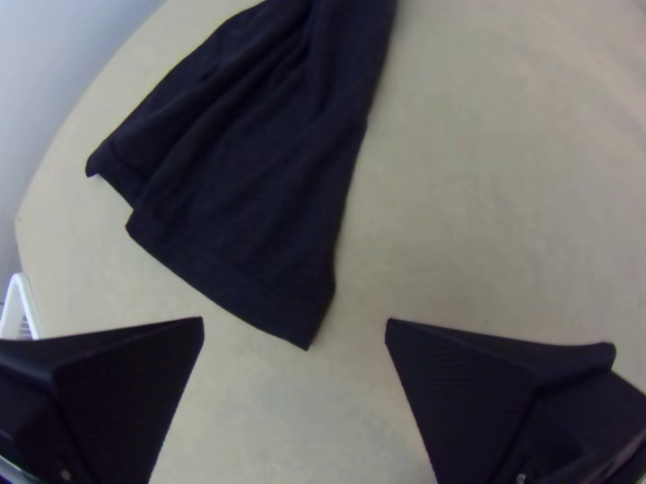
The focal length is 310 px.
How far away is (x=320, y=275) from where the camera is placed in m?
0.193

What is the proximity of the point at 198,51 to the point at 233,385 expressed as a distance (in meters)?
0.316

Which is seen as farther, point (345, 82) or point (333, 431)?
point (345, 82)

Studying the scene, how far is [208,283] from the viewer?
212 mm

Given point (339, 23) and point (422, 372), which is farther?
point (339, 23)

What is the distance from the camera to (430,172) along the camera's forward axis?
0.621ft

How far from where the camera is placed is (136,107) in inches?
11.17

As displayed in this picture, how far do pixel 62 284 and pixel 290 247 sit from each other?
29.2 cm

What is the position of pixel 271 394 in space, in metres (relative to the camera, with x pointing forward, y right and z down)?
(0.185, -0.033, 0.102)

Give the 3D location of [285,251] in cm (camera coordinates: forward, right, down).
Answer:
(20.1, -2.4, 0.6)

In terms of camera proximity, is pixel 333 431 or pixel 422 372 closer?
pixel 422 372

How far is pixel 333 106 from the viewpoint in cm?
21.3

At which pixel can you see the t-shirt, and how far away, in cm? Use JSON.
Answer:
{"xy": [271, 171], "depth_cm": 21.4}

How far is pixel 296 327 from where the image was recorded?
190 mm

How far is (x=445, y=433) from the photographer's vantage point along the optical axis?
6.8 cm

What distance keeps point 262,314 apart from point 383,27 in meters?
0.254

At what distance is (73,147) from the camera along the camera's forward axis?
0.313 m
